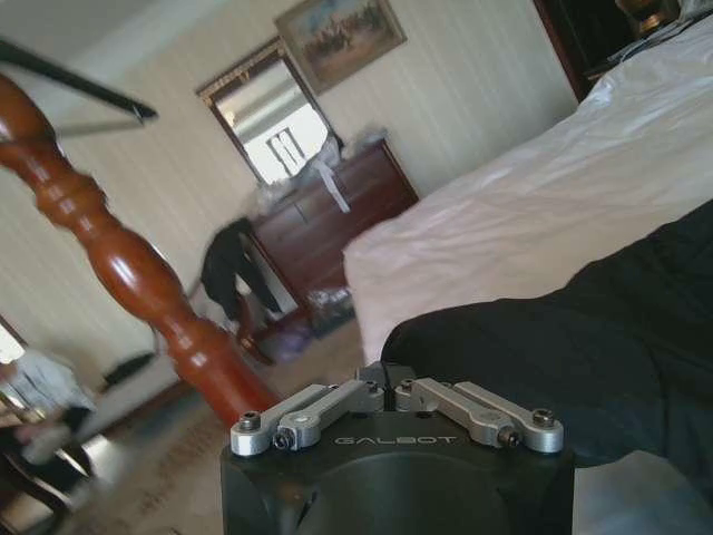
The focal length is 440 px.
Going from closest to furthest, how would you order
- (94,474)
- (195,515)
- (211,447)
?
(195,515) → (211,447) → (94,474)

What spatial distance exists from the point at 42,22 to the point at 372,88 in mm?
2145

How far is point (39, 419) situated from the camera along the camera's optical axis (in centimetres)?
280.4

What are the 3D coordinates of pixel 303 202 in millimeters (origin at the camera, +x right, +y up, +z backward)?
(-388, 500, -3083)

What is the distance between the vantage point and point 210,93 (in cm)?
325.9

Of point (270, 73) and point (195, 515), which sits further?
point (270, 73)

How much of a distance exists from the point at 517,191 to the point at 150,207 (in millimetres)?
3132

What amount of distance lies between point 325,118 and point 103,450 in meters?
3.23

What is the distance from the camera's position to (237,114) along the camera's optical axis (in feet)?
10.89

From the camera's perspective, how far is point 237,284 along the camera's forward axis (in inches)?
112.22

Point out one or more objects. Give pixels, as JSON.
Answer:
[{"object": "black cloth", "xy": [557, 336]}]

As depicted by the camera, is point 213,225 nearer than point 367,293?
No

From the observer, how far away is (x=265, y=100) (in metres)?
3.32

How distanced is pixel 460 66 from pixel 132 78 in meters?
2.50

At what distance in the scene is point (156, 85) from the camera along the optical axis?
10.741ft

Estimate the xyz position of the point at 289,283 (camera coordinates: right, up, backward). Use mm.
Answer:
(-511, -74, -3220)

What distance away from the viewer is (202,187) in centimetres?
347.5

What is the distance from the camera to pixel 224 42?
3244 millimetres
